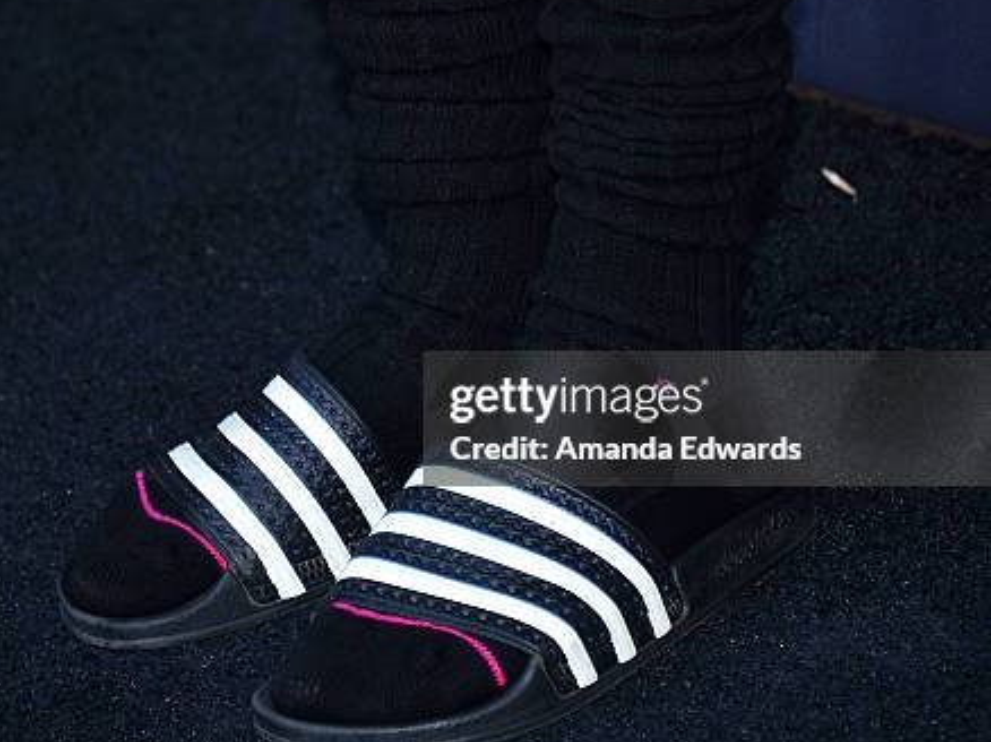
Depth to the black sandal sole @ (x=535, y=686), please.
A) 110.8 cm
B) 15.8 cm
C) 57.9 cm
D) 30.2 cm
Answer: A)
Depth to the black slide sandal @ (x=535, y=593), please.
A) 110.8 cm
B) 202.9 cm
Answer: A)
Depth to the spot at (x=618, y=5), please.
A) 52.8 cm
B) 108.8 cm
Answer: B)
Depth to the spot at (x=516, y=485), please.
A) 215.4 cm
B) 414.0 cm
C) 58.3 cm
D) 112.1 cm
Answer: D)
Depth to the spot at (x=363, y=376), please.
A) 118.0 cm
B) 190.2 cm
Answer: A)
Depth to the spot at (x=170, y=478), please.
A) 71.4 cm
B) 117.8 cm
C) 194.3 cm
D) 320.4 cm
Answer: B)
